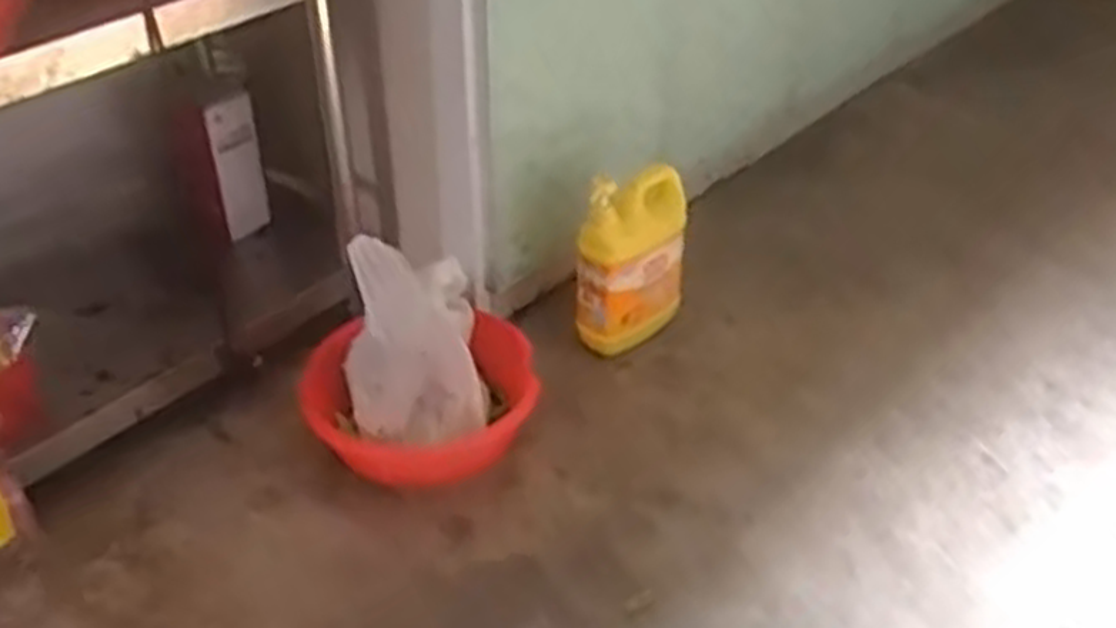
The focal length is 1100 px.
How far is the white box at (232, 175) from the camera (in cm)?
137.4
